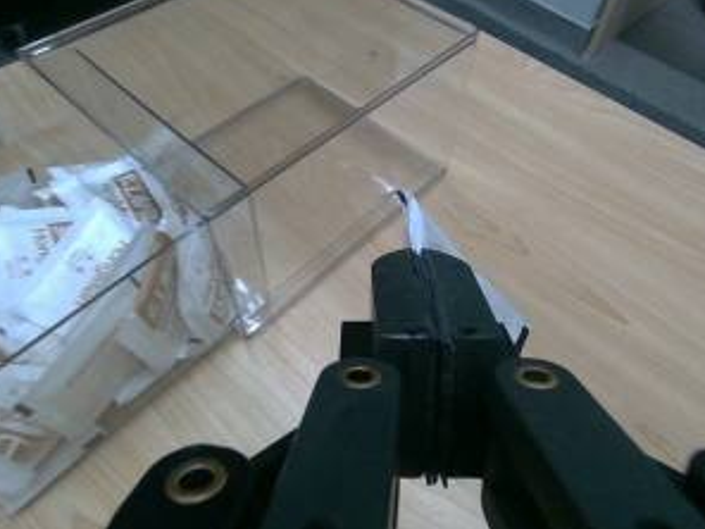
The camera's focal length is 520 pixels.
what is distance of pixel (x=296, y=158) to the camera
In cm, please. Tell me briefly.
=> Along the camera's viewing axis, pixel (x=296, y=158) is 22.8 cm out.
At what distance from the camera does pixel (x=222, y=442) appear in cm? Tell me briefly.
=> Pixel (x=222, y=442) has a depth from the camera of 26.8 cm.
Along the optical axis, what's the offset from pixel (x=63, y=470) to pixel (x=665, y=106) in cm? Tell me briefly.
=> Pixel (x=665, y=106) sits deeper in the scene than pixel (x=63, y=470), by 109.5 cm.
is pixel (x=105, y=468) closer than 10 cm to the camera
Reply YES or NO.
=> NO
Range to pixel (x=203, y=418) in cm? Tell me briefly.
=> Pixel (x=203, y=418) has a depth from the camera of 27.5 cm.
